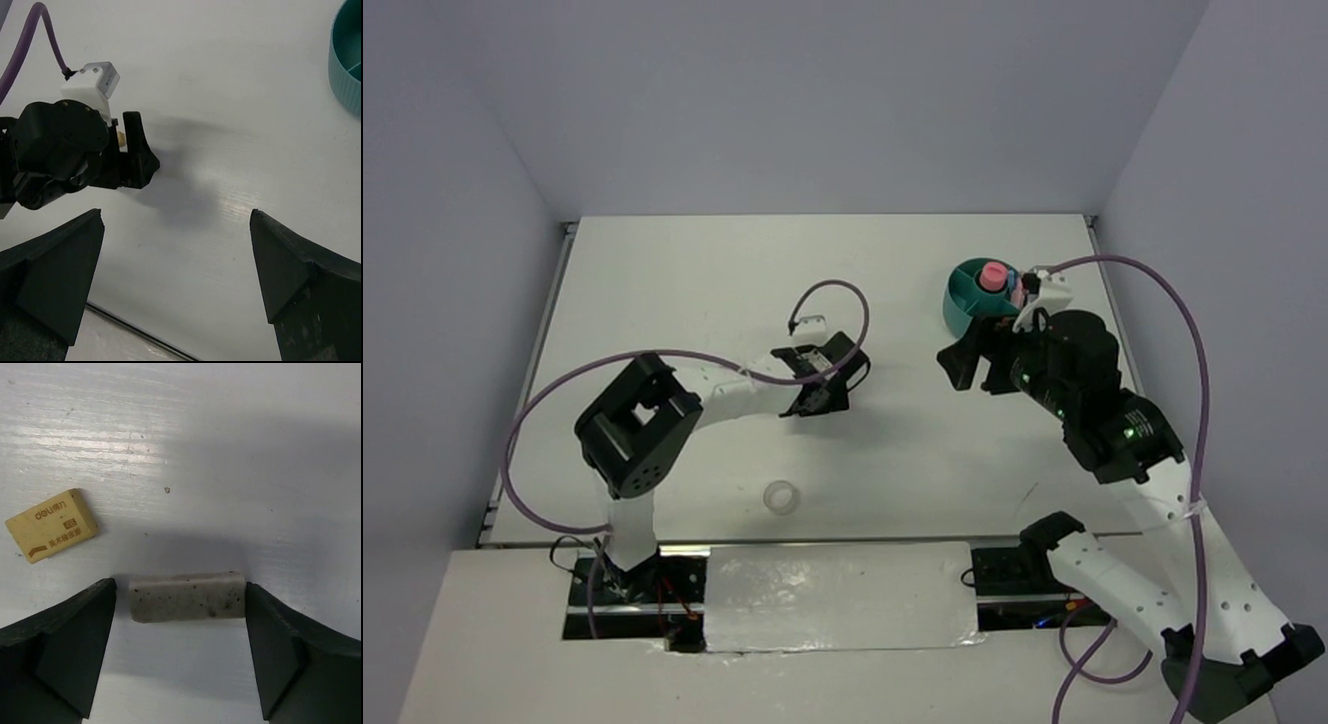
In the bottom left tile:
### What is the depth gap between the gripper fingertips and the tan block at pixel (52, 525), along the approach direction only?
It's 0.010 metres.

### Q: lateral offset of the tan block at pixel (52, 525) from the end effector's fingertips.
0.052 metres to the left, roughly.

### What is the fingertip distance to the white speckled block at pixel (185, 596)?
Distance is 0.007 metres.

